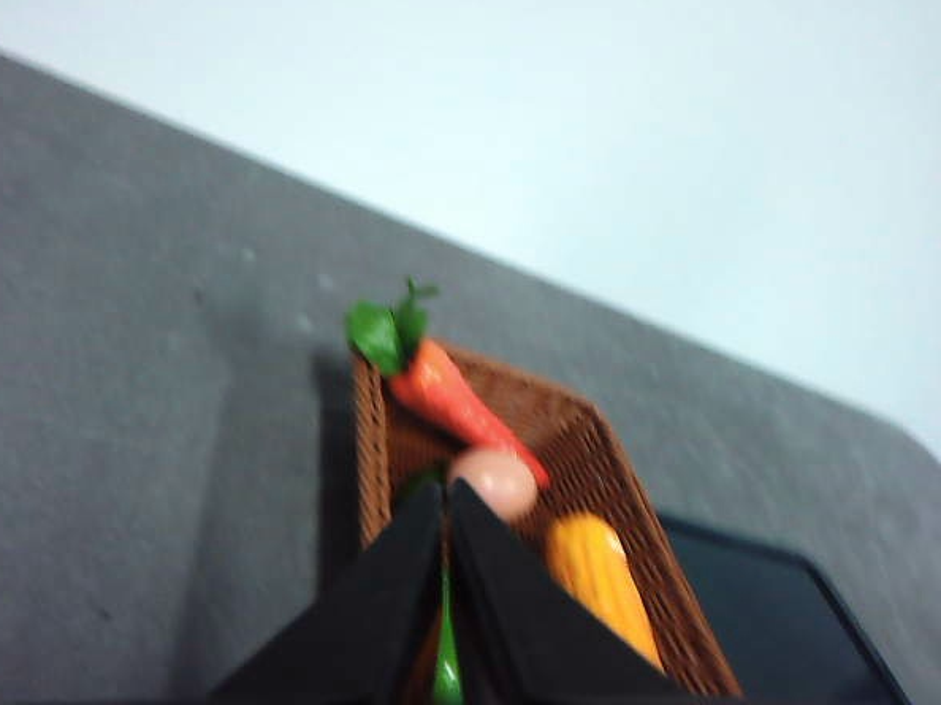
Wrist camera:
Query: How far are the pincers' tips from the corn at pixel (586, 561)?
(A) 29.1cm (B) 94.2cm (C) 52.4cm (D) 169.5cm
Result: A
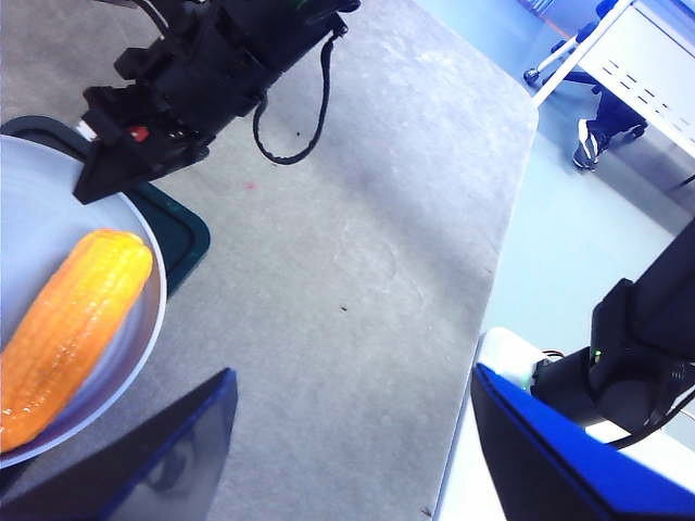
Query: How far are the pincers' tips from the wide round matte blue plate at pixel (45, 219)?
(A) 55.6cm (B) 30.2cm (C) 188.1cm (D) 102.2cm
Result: B
